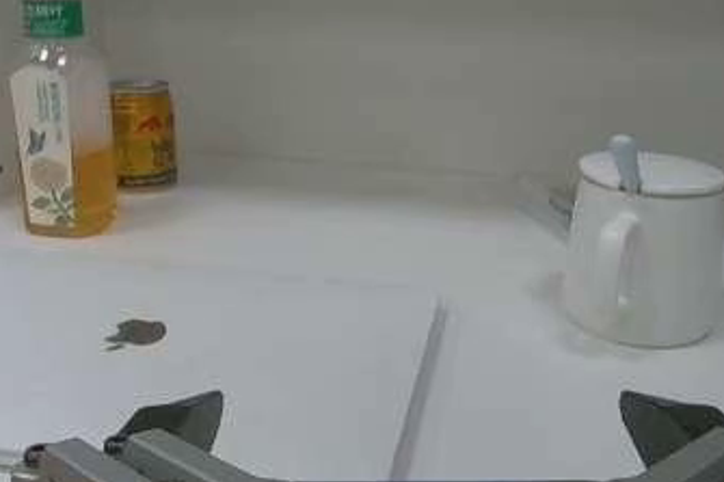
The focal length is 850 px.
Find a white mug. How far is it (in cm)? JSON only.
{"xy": [642, 282], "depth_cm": 47.3}
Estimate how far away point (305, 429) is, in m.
0.378
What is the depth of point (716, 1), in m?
0.733
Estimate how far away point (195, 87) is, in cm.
84.9
